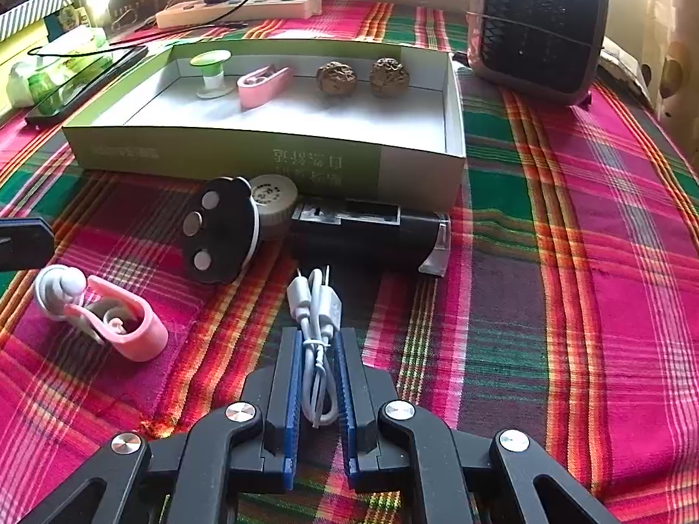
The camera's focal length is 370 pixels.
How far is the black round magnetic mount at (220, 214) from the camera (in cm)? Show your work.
True span ≈ 4.5 cm
Edges: (220, 177), (220, 283)
Span in pixels = 283 − 177 = 106 px
Depth = focal length × true span ÷ span in pixels = 370 × 4.5 ÷ 106 = 15.7 cm
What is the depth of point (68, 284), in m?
0.135
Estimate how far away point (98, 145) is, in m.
0.198
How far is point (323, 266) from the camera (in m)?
0.155
